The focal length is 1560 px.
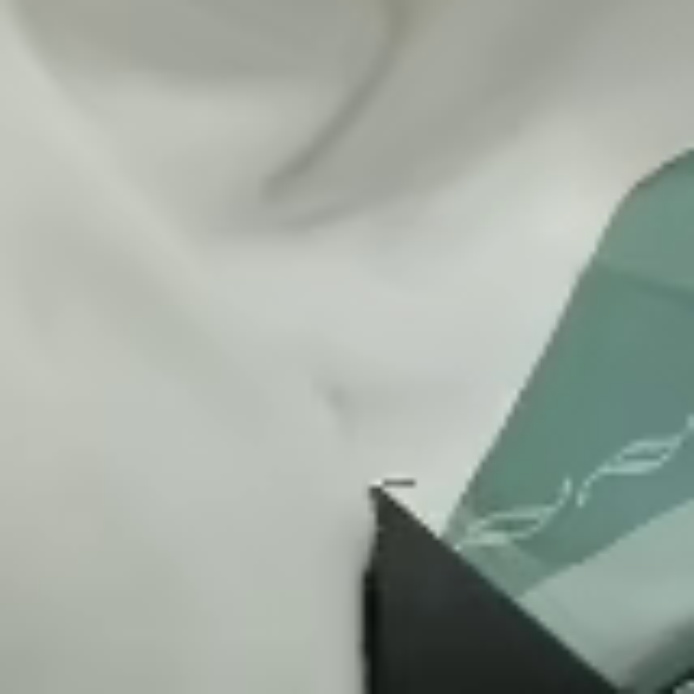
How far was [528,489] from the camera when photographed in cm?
27.6

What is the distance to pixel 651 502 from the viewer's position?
311 mm

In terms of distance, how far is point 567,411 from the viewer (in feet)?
0.895

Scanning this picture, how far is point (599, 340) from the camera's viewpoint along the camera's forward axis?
0.268 m

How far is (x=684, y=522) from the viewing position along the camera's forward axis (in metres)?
0.326

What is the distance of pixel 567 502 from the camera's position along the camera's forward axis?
288 millimetres

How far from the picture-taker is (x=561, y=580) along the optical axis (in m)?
0.300

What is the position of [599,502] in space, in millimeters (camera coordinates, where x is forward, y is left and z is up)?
(296, -48, -30)

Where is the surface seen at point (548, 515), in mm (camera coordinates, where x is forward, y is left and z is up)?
(285, -37, -31)

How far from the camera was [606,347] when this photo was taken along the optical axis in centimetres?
27.1

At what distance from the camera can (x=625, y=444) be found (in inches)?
11.53
